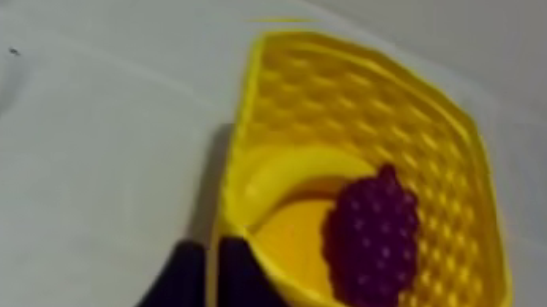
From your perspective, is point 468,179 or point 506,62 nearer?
point 468,179

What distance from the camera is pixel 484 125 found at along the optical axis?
0.636 m

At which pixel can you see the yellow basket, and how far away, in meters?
(429, 160), 0.454 meters

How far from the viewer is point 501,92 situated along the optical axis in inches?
27.77

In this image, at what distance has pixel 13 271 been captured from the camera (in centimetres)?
33.4

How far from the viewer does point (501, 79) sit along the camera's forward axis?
27.56 inches

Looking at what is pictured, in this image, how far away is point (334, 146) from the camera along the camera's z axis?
466 millimetres

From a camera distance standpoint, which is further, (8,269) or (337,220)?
(337,220)

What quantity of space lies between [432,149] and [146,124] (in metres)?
0.215

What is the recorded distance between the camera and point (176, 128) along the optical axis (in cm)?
46.1

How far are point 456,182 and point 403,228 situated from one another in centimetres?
5.5

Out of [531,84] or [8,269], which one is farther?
[531,84]

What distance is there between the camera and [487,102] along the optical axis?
26.54 inches

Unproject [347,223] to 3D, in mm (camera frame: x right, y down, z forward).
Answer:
(50, 48, 415)

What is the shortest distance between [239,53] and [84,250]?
0.258 m

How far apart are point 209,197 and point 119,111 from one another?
0.096 meters

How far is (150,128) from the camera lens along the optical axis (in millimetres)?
451

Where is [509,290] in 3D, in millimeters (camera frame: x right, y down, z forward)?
(136, 79, 330)
